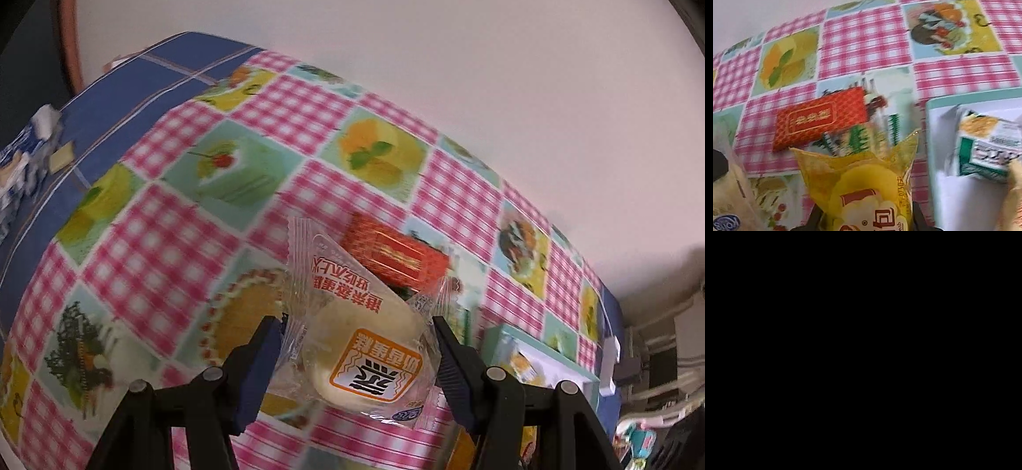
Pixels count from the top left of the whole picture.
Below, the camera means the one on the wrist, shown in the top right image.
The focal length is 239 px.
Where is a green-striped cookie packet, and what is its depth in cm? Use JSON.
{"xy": [860, 140], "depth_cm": 21.9}
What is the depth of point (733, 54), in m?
0.405
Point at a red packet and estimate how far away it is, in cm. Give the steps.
Location: (821, 118)
Edges: (774, 133), (866, 104)
Span in the image = sqrt((866 - 774)^2 + (133 - 104)^2) = 96 px
Actual span: about 11.2 cm
Distance = focal length * actual span / span in the image = 239 * 11.2 / 96 = 27.9 cm
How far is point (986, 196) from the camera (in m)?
0.180
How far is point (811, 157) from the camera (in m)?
0.117
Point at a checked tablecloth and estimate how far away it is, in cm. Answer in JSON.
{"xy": [867, 39], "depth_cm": 30.6}
